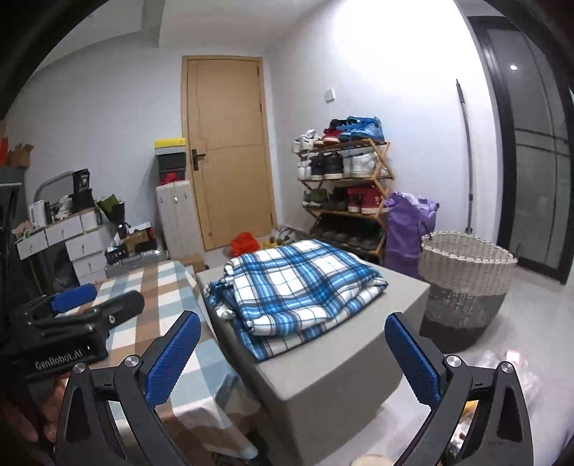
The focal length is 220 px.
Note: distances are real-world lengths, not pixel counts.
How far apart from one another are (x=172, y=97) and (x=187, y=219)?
1.231 meters

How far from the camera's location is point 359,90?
115.3 cm

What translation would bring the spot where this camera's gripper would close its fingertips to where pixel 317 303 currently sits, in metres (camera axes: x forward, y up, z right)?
(0.192, -0.046, 0.034)

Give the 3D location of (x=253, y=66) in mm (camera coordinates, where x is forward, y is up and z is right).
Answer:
(1752, 1960, -430)

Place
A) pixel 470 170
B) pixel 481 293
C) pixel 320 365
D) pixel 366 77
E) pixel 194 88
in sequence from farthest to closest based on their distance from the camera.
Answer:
pixel 194 88
pixel 366 77
pixel 470 170
pixel 481 293
pixel 320 365

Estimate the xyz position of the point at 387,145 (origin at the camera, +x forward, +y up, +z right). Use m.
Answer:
(1.114, 0.601, 0.552)

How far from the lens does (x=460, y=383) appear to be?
0.051 m

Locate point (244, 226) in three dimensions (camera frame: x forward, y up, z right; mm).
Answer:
(2209, 225, -498)

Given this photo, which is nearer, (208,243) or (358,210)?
(358,210)

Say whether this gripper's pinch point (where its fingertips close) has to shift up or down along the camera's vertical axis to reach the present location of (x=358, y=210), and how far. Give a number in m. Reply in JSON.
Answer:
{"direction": "up", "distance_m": 0.247}

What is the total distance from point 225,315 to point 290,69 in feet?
7.251

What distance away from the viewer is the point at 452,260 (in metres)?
0.590

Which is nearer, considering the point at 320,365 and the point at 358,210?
the point at 320,365

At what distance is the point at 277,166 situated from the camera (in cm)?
222.0

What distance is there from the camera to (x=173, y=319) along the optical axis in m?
0.412

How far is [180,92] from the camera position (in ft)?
4.837

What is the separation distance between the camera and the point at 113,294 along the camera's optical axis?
50.0 centimetres

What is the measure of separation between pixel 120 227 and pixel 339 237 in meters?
1.642

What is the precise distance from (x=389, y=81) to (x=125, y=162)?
2094 mm

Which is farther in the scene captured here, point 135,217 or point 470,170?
point 135,217

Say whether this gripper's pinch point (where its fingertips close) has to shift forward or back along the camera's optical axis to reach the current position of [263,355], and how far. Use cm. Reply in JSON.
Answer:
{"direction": "forward", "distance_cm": 11.7}

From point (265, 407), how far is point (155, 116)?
2178 mm

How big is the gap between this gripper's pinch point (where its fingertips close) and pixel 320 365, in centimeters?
15.4

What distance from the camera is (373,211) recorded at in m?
1.120

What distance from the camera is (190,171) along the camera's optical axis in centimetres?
176.7

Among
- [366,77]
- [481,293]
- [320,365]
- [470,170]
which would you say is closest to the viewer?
[320,365]

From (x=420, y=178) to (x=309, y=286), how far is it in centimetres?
108.4
